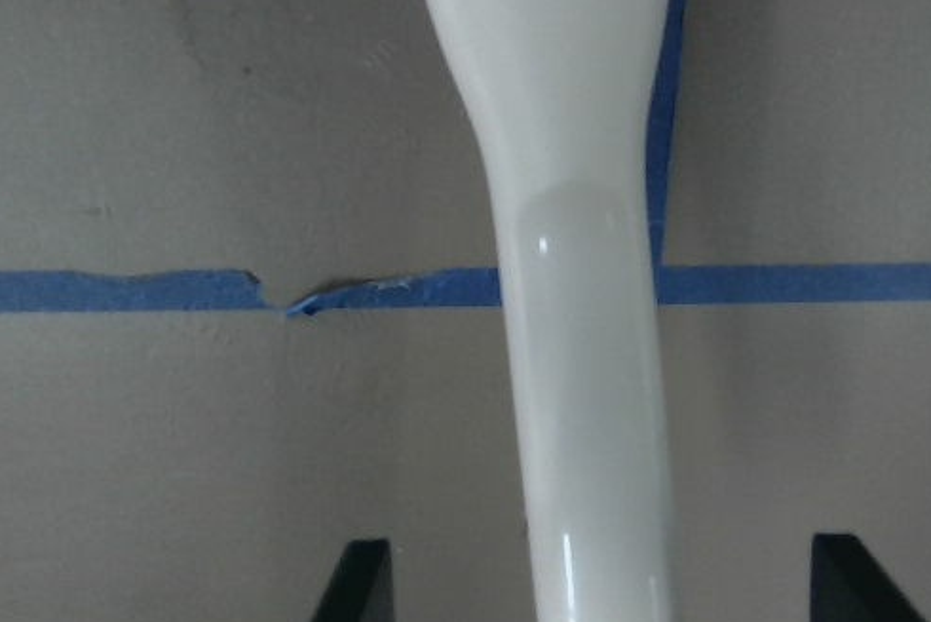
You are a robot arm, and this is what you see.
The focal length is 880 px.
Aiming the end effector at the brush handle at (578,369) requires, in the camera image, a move up.
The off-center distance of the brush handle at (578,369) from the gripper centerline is 0.5 cm to the left.
